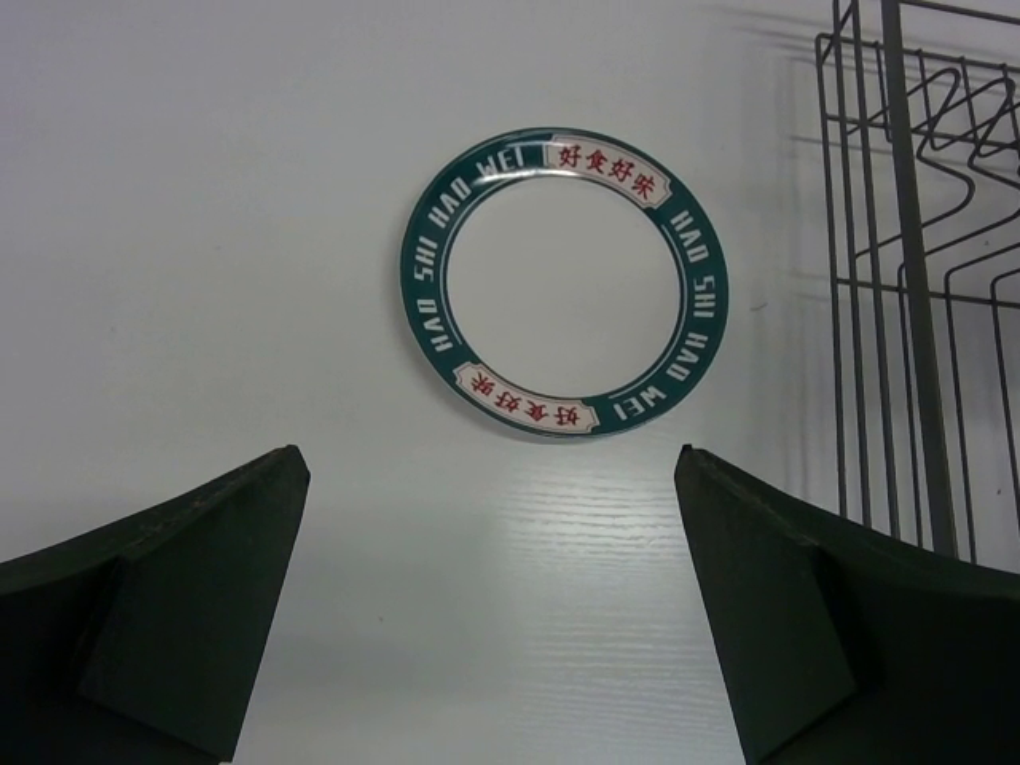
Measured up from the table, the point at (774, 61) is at 0.0 centimeters.
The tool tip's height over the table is 17.6 centimeters.
